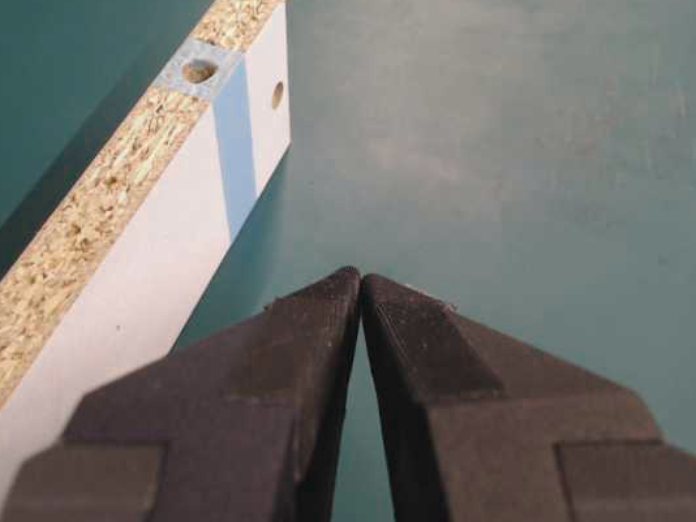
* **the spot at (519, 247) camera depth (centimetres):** 22
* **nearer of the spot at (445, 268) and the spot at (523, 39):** spot at (445, 268)
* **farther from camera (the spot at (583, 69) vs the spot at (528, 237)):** spot at (583, 69)
